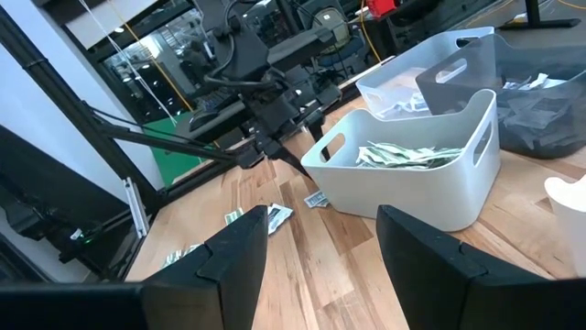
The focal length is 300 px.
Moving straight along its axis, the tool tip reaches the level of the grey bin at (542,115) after 7.5 inches.
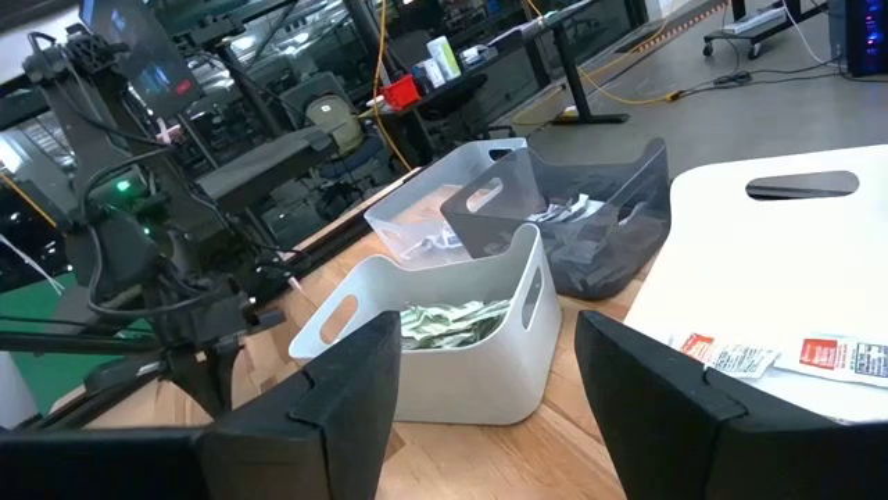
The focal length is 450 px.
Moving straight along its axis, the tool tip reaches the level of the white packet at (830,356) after 4.4 inches.
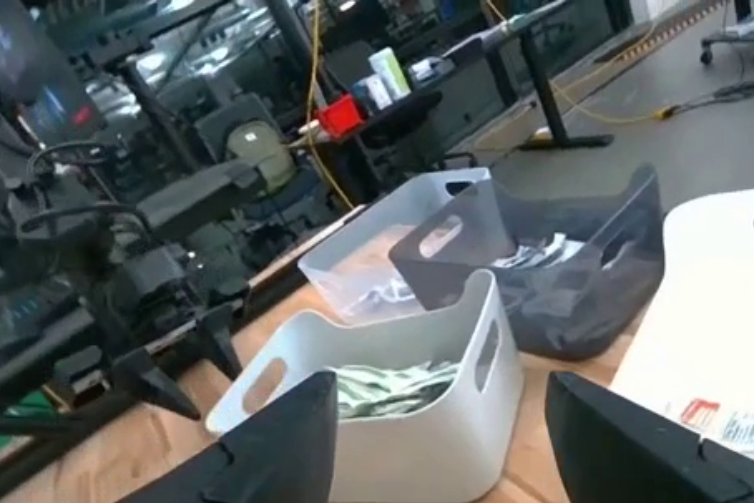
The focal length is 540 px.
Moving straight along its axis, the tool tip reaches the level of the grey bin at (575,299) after 9.4 inches.
